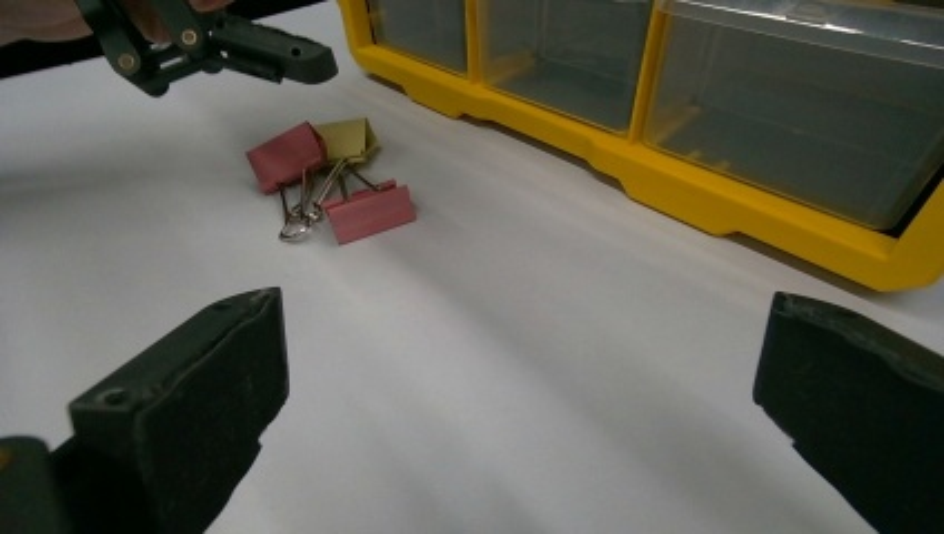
### Laying a cloth over one half of the frame, right or left, which half leaves the pink clip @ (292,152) covered?
Left.

### If the two vertical halves of the frame changed places, would the part of the yellow organizer @ (751,105) be found to the left of the centre line?
Yes.

